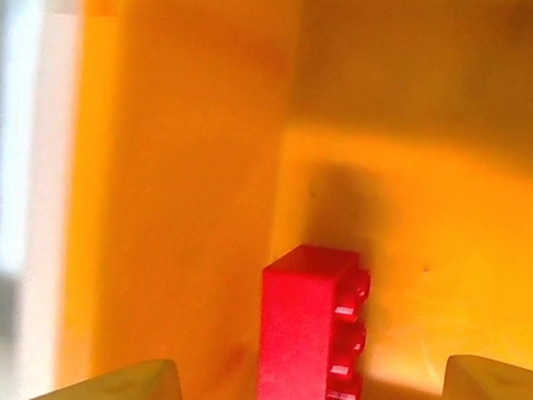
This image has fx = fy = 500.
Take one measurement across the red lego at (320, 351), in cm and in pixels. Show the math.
Physical size ≈ 2.7 cm
Edge pixels: (260, 347), (358, 355)
Size in the image = √((358 - 260)² + (355 - 347)²) = 98 px
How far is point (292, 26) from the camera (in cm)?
14.8
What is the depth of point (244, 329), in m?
0.154
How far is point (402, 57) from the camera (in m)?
0.143
